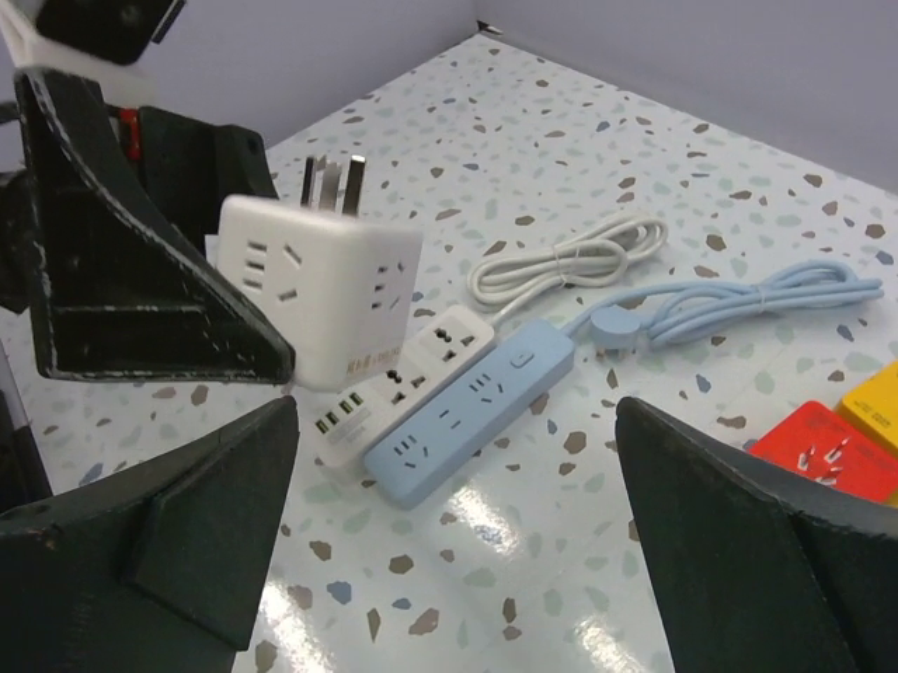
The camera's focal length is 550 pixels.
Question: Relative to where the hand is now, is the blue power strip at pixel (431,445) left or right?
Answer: left

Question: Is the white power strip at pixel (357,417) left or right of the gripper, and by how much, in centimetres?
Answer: 7.2 centimetres left

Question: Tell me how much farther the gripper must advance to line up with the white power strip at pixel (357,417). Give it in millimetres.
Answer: 131 millimetres

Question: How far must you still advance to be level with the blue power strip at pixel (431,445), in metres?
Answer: 0.107 metres

